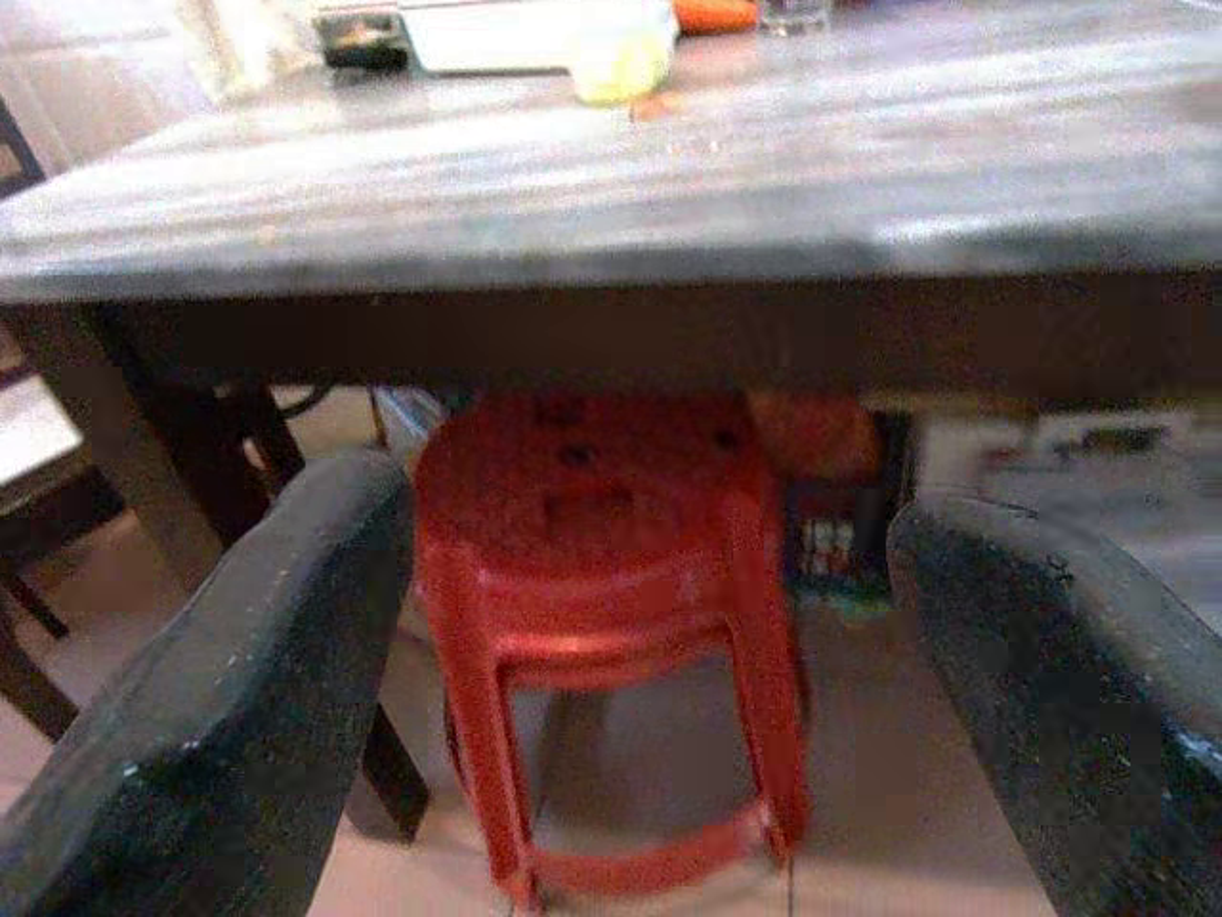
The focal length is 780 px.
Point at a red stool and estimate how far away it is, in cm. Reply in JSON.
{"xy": [611, 575], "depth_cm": 53.8}
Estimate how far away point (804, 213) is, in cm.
30.1
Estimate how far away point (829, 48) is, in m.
0.521
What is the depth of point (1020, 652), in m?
0.078
